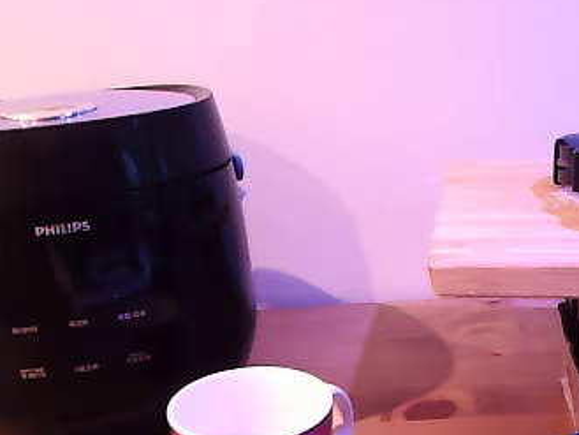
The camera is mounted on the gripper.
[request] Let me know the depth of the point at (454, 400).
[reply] The point at (454, 400) sits about 21.5 inches away.
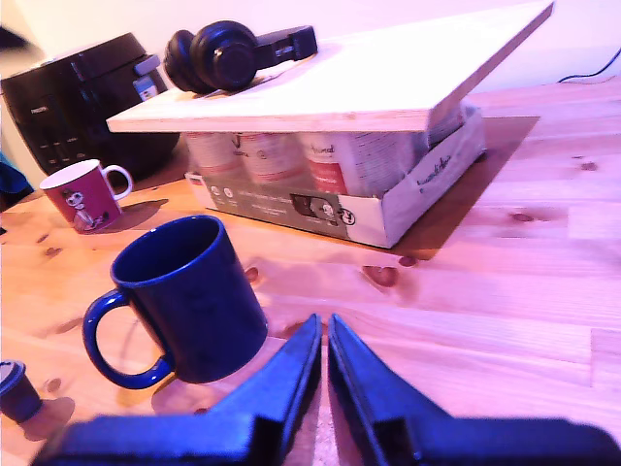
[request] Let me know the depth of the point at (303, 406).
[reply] The point at (303, 406) sits about 3.6 inches away.
